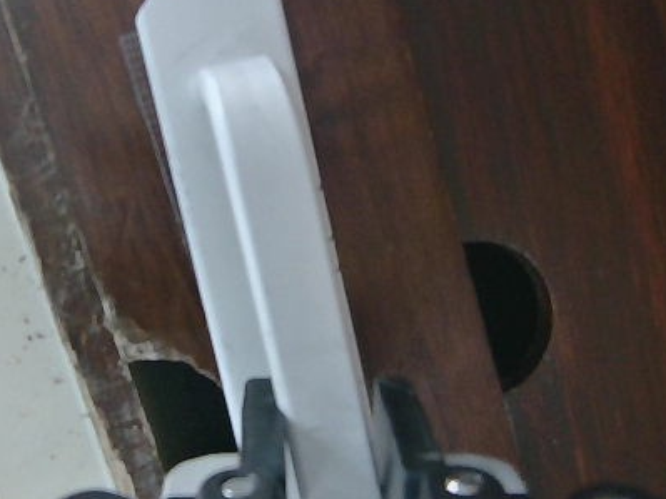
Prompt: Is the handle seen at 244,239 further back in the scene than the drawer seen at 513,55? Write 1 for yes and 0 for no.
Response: 0

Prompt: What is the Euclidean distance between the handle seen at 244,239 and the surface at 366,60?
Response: 6.5 centimetres

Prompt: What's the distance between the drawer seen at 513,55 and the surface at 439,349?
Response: 7.2 centimetres

